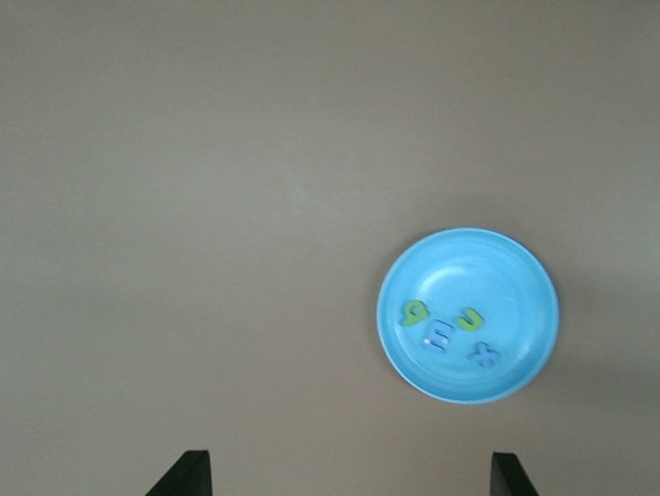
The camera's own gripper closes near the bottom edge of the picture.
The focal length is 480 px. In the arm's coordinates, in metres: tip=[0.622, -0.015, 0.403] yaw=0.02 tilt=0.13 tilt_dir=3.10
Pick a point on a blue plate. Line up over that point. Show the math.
Blue plate: pixel (468, 310)
Spot straight below the gripper: (416, 324)
Error right in the picture: about 0.059 m
Error up in the picture: about 0.018 m
Picture right, in the arm's axes = (cos(yaw), sin(yaw)) = (cos(0.02), sin(0.02)) = (1.000, 0.020)
Picture up, in the arm's axes = (-sin(yaw), cos(yaw)) = (-0.020, 1.000)
Move = error right * picture right + error up * picture up = 0.059 * (1.000, 0.020) + 0.018 * (-0.020, 1.000) = (0.059, 0.019) m
New position = tip + move = (0.622, -0.015) + (0.059, 0.019) = (0.681, 0.004) m
Length of the move = sqrt(0.059^2 + 0.019^2) = 0.062 m
Lined up to begin with (within 0.02 m)? 0.062 >= 0.02, so no
